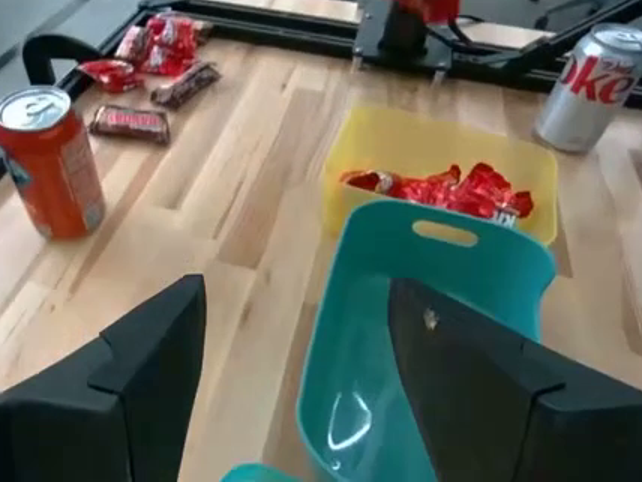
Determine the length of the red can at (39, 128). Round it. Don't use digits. Five inches.
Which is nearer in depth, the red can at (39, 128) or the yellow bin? The red can.
